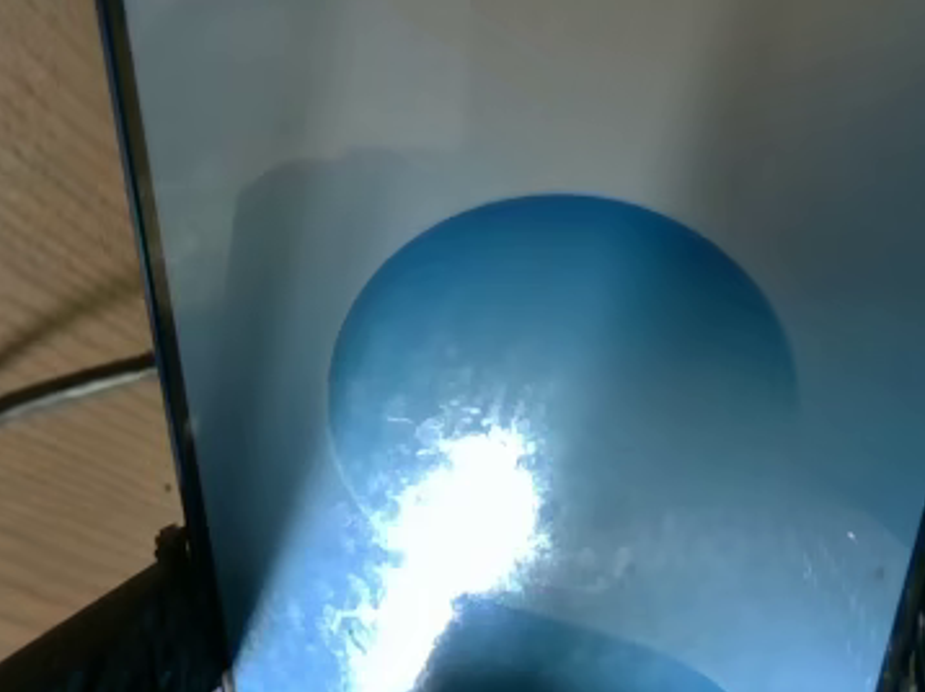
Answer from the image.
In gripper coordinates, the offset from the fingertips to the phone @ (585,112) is 0.1 inches right, 2.2 inches up and 0.1 inches back.
